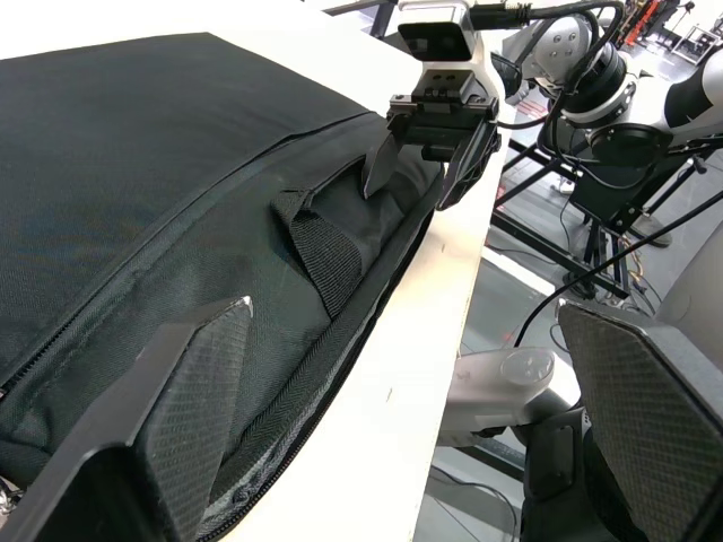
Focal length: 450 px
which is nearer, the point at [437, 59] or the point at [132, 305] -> the point at [132, 305]
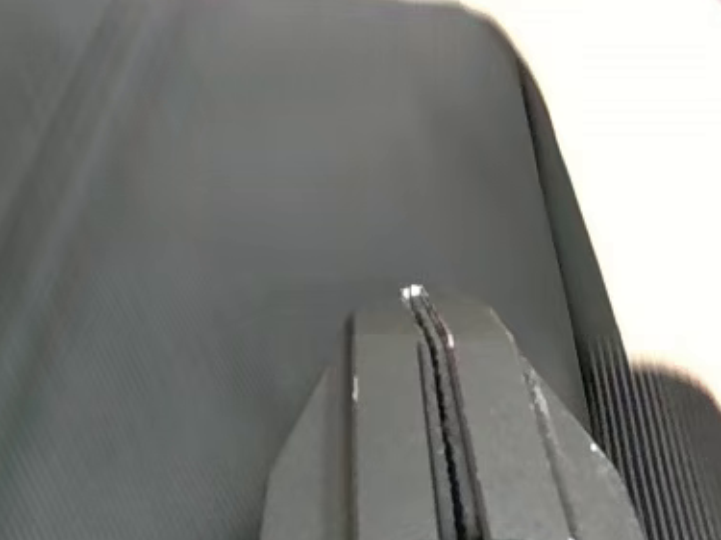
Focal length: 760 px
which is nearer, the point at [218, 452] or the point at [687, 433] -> the point at [218, 452]
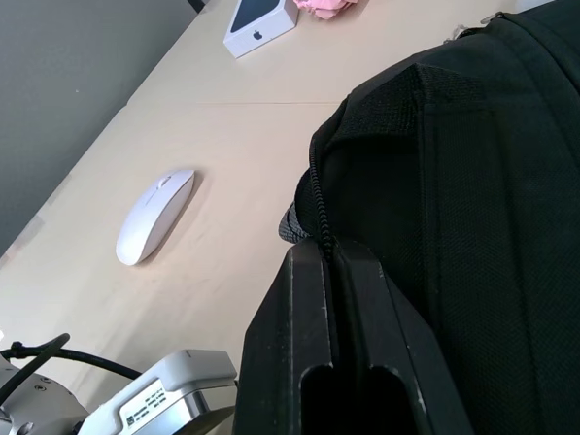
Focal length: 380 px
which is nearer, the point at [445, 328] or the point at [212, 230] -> the point at [445, 328]
